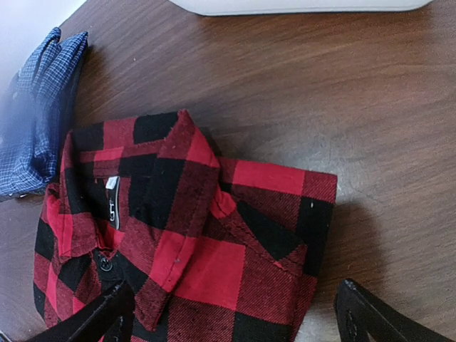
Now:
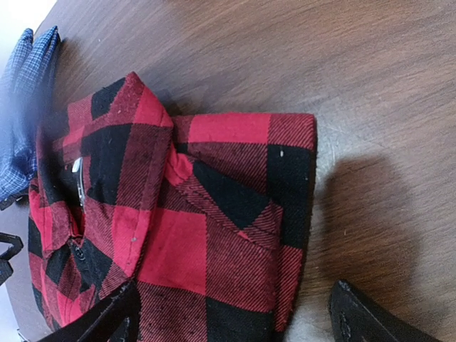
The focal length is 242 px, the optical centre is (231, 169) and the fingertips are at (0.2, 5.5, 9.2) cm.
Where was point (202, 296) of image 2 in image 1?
[232, 311]
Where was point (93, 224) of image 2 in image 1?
[135, 243]
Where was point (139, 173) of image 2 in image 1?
[189, 205]
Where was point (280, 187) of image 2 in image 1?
[307, 229]
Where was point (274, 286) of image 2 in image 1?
[295, 305]
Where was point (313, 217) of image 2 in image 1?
[325, 254]
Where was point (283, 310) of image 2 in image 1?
[297, 324]
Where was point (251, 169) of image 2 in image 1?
[286, 214]
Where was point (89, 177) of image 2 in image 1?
[127, 197]
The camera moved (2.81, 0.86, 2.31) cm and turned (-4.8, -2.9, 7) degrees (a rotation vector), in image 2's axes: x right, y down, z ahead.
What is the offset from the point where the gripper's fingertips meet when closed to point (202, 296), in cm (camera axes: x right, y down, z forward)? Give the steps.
In image 1: (232, 311)
Lens distortion: too large to triangulate
Estimated depth ≈ 9.4 cm
Right of the camera ≈ -1.2 cm
Down from the camera ≈ 5.5 cm
Offset = (right, down, depth) − fingertips = (-1.2, 5.5, 9.4) − (0.2, 5.5, 9.2) = (-1.4, 0.0, 0.2) cm
Between the fingers? yes
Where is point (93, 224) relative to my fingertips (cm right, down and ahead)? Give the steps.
In image 1: (135, 243)
Lens distortion: too large to triangulate
Estimated depth ≈ 11.0 cm
Right of the camera ≈ -7.2 cm
Down from the camera ≈ 2.9 cm
Offset = (right, down, depth) − fingertips = (-7.2, 2.9, 11.0) − (0.2, 5.5, 9.2) = (-7.4, -2.6, 1.8) cm
Between the fingers? no
